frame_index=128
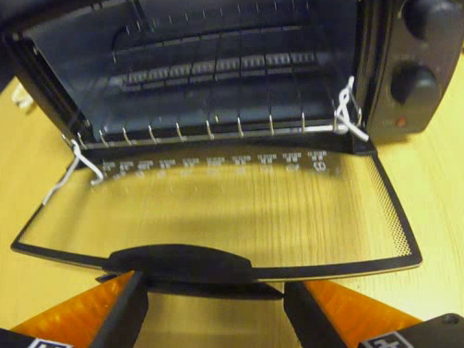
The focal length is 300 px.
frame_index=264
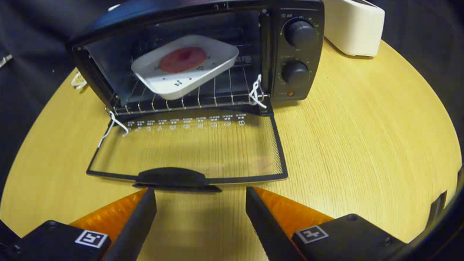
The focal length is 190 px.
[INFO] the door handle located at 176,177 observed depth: 8.6 in
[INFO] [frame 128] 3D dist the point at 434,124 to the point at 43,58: 14.3 in
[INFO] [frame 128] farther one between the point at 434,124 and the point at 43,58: The point at 434,124
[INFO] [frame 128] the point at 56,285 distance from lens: 8.5 in
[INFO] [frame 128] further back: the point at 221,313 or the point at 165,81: The point at 165,81
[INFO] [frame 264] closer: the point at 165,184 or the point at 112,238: The point at 112,238
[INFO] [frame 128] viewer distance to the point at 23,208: 10.8 in
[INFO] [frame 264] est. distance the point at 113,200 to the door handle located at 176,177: 4.3 in
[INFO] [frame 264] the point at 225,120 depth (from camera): 11.5 in
